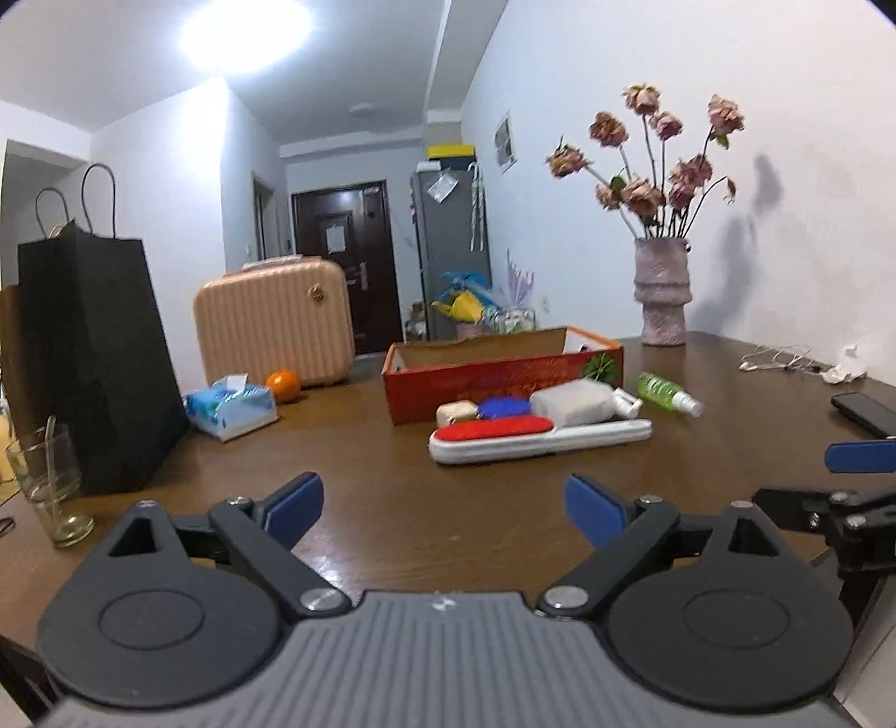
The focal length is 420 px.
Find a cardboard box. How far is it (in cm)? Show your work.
Pixel: (424, 377)
Opposite edges: (384, 385), (623, 358)
Span in pixels = sqrt((623 - 384)**2 + (385 - 358)**2) = 241 px
Physical span ~ 32.6 cm
Distance from the camera = focal length * physical span / span in pixels = 420 * 32.6 / 241 = 56.8 cm
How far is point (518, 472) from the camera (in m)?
0.387
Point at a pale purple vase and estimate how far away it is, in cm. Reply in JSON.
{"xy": [661, 259], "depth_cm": 78.8}
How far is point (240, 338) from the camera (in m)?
0.726
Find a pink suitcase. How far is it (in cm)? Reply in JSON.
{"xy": [269, 317], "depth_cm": 72.9}
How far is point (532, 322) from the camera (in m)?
2.395
